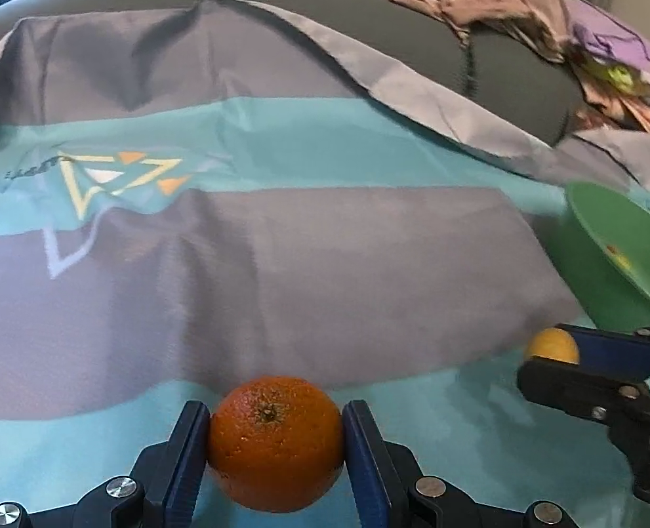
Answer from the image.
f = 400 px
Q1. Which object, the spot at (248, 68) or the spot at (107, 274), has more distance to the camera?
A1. The spot at (248, 68)

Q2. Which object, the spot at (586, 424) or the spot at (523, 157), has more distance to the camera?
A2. The spot at (523, 157)

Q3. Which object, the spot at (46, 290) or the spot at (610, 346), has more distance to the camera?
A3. The spot at (46, 290)

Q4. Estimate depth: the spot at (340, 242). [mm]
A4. 302 mm

